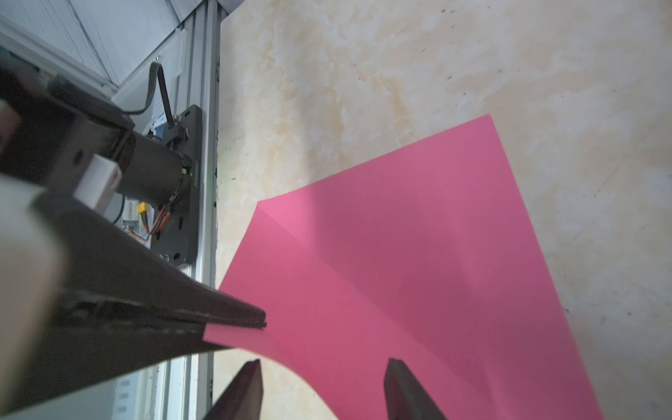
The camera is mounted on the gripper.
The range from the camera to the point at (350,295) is 17.4 centimetres.
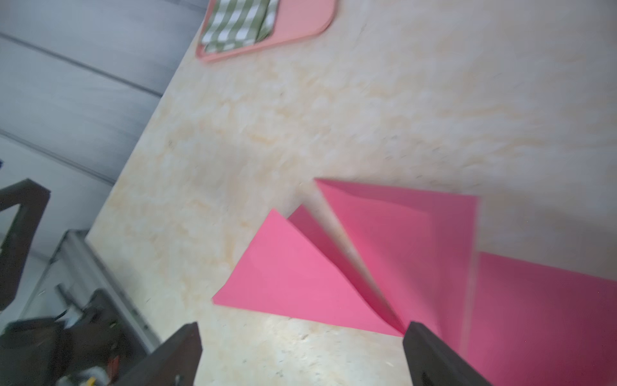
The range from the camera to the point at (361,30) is 31.7 centimetres.
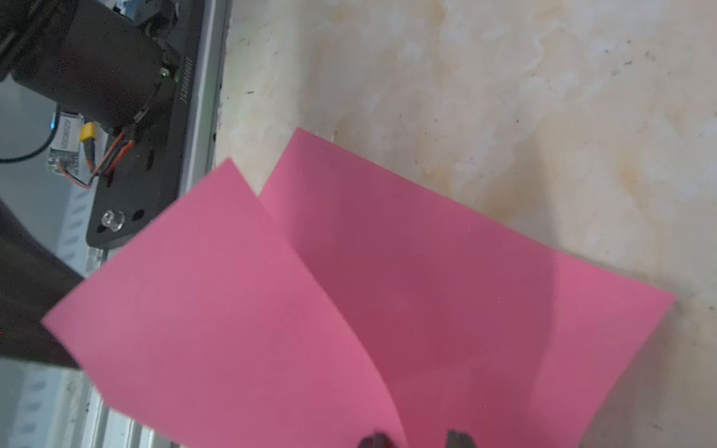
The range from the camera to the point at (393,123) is 18.8 centimetres.
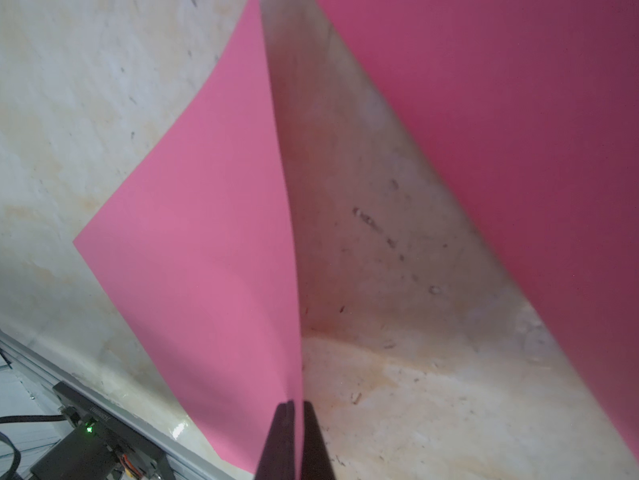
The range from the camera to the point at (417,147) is 7.1 centimetres.
